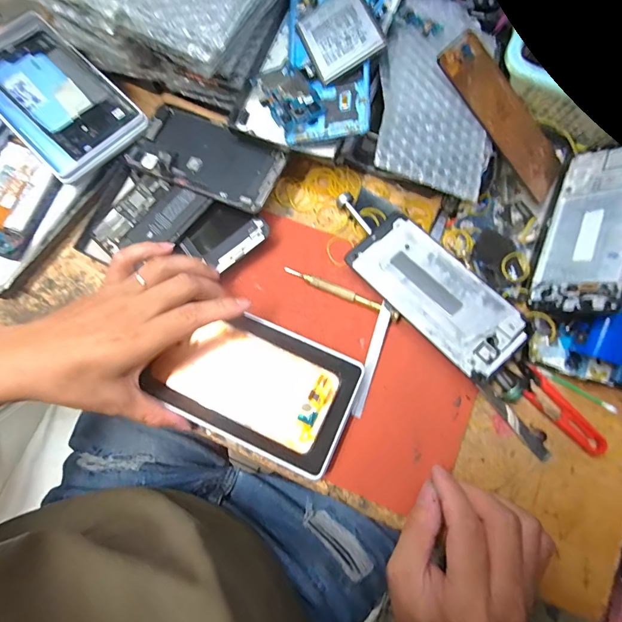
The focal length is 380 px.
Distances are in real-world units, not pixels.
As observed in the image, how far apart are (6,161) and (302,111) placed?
0.29 metres

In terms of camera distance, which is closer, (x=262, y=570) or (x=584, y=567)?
(x=584, y=567)

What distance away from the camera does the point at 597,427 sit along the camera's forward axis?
0.32m

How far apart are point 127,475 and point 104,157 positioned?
346mm

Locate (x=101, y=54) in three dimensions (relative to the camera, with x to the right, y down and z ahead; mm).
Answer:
(-205, -251, 374)

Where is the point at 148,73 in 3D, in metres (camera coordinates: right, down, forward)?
(-0.164, -0.239, 0.384)

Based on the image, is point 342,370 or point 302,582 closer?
point 342,370

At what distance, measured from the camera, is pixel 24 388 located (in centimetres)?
26.5

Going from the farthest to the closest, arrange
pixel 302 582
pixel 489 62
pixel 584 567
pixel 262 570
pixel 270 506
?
pixel 270 506 > pixel 302 582 > pixel 262 570 > pixel 489 62 > pixel 584 567

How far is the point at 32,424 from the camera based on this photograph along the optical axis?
104.6 centimetres

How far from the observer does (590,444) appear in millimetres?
314

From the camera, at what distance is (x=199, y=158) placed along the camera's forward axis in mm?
361

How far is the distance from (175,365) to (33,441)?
3.325ft

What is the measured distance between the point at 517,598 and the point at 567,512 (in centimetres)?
11.6

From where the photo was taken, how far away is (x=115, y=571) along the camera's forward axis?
0.920 ft

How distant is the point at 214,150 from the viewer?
0.36 metres

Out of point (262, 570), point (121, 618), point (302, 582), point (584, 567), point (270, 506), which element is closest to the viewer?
point (121, 618)

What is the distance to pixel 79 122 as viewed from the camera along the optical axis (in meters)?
0.37

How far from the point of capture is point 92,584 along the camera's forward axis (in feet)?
0.88

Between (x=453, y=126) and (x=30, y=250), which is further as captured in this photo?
(x=30, y=250)

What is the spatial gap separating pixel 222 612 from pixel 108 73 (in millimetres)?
494

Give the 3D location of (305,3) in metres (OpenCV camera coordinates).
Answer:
(-0.005, -0.276, 0.344)

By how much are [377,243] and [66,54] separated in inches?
15.03
